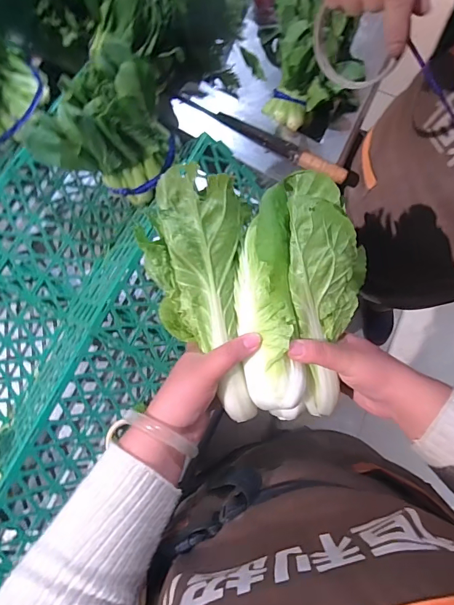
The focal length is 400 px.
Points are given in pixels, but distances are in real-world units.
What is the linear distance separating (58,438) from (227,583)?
48.0cm

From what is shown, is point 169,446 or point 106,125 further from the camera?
point 106,125

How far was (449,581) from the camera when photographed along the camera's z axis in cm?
20.1

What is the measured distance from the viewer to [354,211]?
0.792 metres

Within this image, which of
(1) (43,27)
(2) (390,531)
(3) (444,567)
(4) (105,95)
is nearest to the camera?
(3) (444,567)

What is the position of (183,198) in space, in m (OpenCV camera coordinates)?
(-0.039, -0.094, 0.364)

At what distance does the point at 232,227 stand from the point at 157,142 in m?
0.305

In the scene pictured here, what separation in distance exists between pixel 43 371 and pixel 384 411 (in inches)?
20.76

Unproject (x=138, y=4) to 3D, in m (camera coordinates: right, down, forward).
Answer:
(-0.124, -0.417, 0.562)

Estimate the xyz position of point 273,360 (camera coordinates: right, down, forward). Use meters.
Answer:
(0.043, 0.054, 0.372)

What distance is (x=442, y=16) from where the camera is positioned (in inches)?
20.94

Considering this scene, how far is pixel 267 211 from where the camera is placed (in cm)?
36.9

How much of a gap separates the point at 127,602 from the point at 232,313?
0.858 ft

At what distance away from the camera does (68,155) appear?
0.588 meters

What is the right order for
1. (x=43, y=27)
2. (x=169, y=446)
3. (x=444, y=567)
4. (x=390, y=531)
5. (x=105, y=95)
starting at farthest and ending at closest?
1. (x=43, y=27)
2. (x=105, y=95)
3. (x=169, y=446)
4. (x=390, y=531)
5. (x=444, y=567)

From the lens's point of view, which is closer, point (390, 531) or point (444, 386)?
point (390, 531)

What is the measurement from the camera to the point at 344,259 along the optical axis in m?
0.369

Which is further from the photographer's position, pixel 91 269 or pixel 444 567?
pixel 91 269

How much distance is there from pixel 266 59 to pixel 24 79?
51.6cm

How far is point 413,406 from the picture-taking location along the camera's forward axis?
36.2cm

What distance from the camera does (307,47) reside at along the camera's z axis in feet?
2.179

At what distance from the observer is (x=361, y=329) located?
1.452 m

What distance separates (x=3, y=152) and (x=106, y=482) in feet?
2.029
